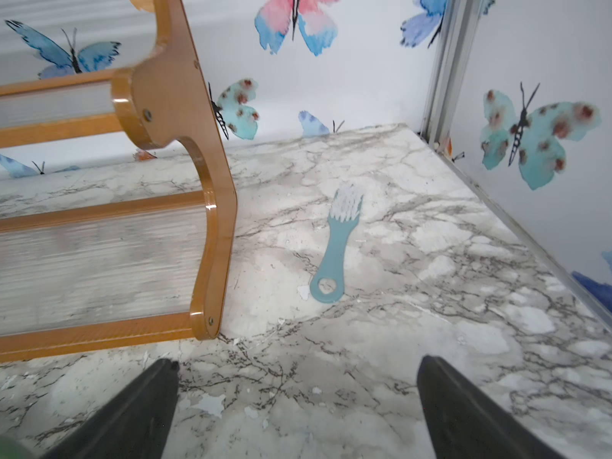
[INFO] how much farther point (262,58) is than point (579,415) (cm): 22.9
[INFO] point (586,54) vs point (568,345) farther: point (586,54)
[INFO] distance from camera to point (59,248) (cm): 29.0
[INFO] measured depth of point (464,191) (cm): 32.0
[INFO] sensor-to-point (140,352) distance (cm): 20.1
